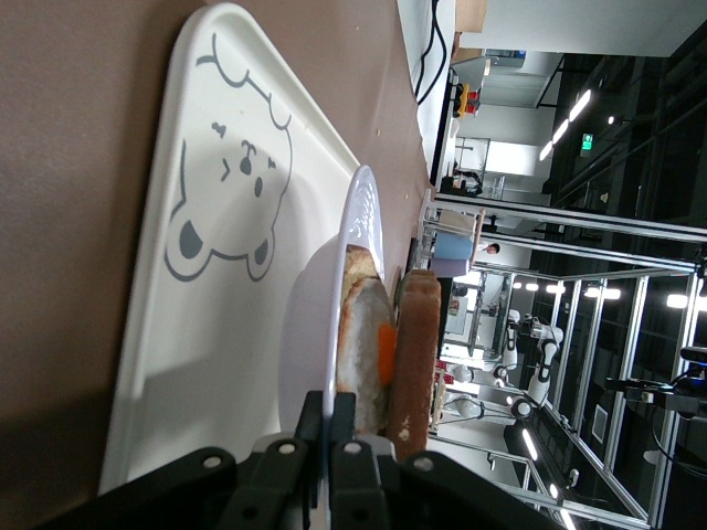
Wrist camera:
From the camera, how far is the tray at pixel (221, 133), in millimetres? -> 188
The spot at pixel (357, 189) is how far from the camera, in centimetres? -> 21.5
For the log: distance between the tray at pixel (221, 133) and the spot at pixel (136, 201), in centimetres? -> 5.7
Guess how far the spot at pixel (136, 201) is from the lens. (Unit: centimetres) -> 14.8
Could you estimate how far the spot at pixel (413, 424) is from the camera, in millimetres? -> 196
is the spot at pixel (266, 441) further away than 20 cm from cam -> no
